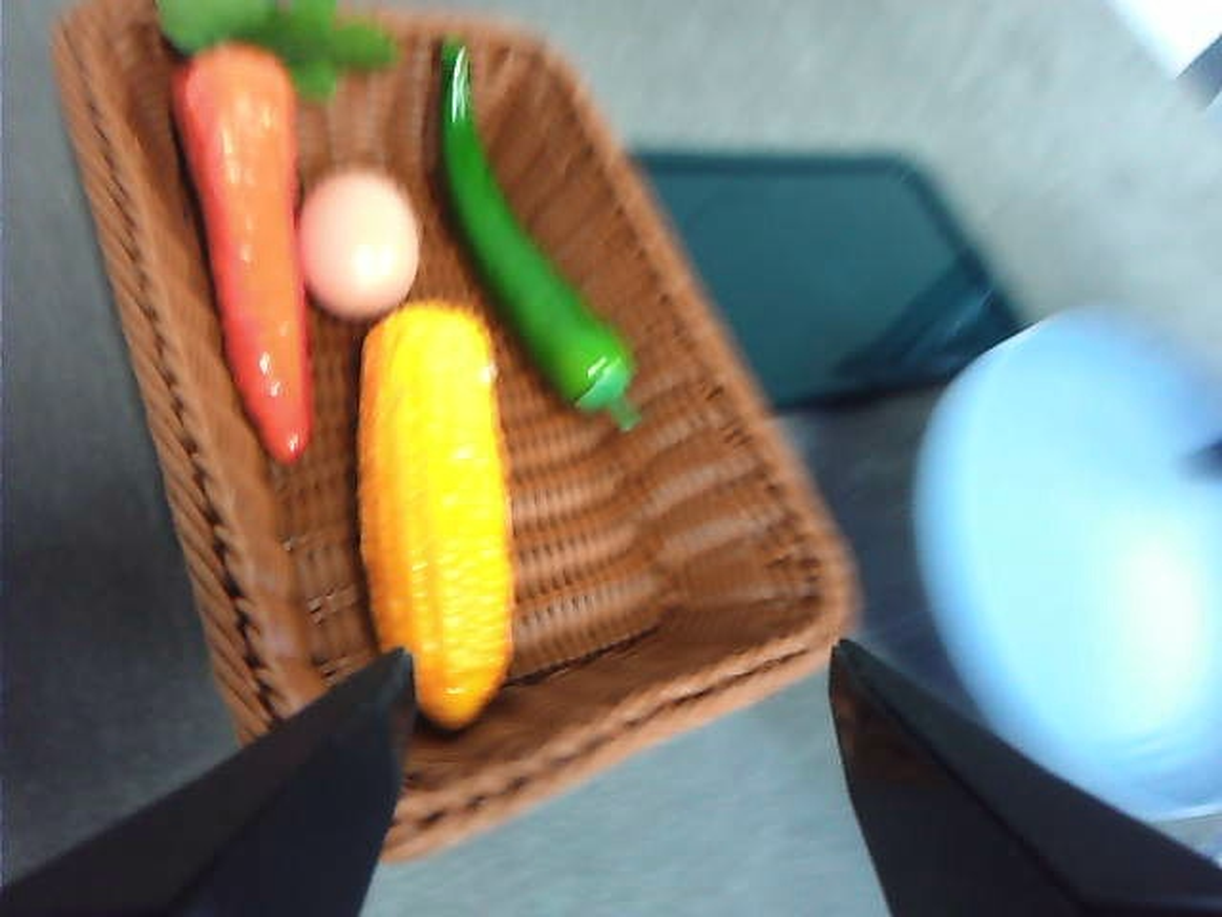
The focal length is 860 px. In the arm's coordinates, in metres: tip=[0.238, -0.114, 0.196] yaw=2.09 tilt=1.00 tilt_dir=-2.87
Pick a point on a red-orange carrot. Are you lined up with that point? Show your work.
Red-orange carrot: pixel (235, 104)
Going straight down, the gripper lands at: (462, 825)
Error right in the picture ≈ -0.100 m
Error up in the picture ≈ 0.210 m
Picture right, in the arm's axes = (cos(yaw), sin(yaw)) = (cos(2.09), sin(2.09)) = (-0.496, 0.868)
Picture up, in the arm's axes = (-sin(yaw), cos(yaw)) = (-0.868, -0.496)
Move = error right × picture right + error up × picture up = -0.100 × (-0.496, 0.868) + 0.210 × (-0.868, -0.496) = (-0.133, -0.191) m
Goal = tip + move = (0.238, -0.114) + (-0.133, -0.191) = (0.105, -0.305) m
Distance to move = √((-0.133)² + (-0.191)²) = 0.233 m
Lined up (within 0.02 m)? 0.233 ≥ 0.02, so no
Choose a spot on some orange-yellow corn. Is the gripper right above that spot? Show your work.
Orange-yellow corn: pixel (434, 501)
Going straight down, the gripper lands at: (462, 825)
Error right in the picture ≈ -0.016 m
Error up in the picture ≈ 0.090 m
Picture right, in the arm's axes = (cos(yaw), sin(yaw)) = (cos(2.09), sin(2.09)) = (-0.496, 0.868)
Picture up, in the arm's axes = (-sin(yaw), cos(yaw)) = (-0.868, -0.496)
Move = error right × picture right + error up × picture up = -0.016 × (-0.496, 0.868) + 0.090 × (-0.868, -0.496) = (-0.070, -0.059) m
Goal = tip + move = (0.238, -0.114) + (-0.070, -0.059) = (0.168, -0.173) m
Distance to move = √((-0.070)² + (-0.059)²) = 0.092 m
Lined up (within 0.02 m)? 0.092 ≥ 0.02, so no
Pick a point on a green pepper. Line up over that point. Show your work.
Green pepper: pixel (579, 352)
Going straight down, the gripper lands at: (462, 825)
Error right in the picture ≈ 0.029 m
Error up in the picture ≈ 0.169 m
Picture right, in the arm's axes = (cos(yaw), sin(yaw)) = (cos(2.09), sin(2.09)) = (-0.496, 0.868)
Picture up, in the arm's axes = (-sin(yaw), cos(yaw)) = (-0.868, -0.496)
Move = error right × picture right + error up × picture up = 0.029 × (-0.496, 0.868) + 0.169 × (-0.868, -0.496) = (-0.161, -0.059) m
Goal = tip + move = (0.238, -0.114) + (-0.161, -0.059) = (0.077, -0.173) m
Distance to move = √((-0.161)² + (-0.059)²) = 0.171 m
Lined up before the move (within 0.02 m)? 0.171 ≥ 0.02, so no
